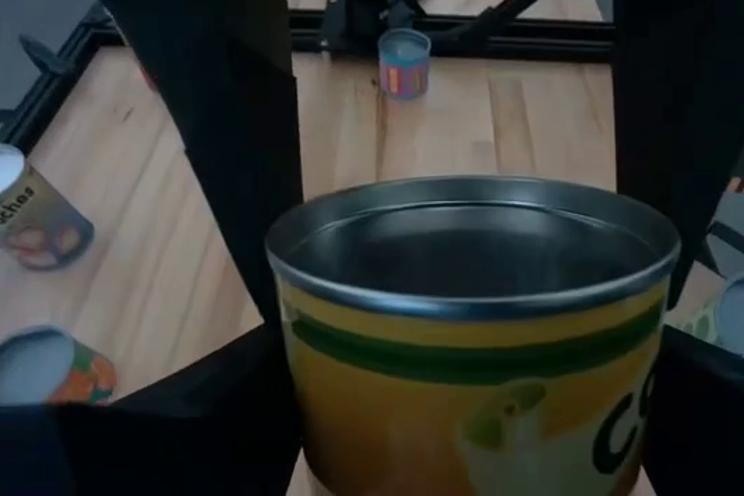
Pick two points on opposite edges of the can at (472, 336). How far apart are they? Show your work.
Real size ~ 6.0 cm
Endpoints: (285, 336), (659, 336)
Size in the image = 659 - 285 = 374 px
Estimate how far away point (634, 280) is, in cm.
6.3
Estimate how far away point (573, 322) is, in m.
0.060
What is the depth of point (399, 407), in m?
0.065
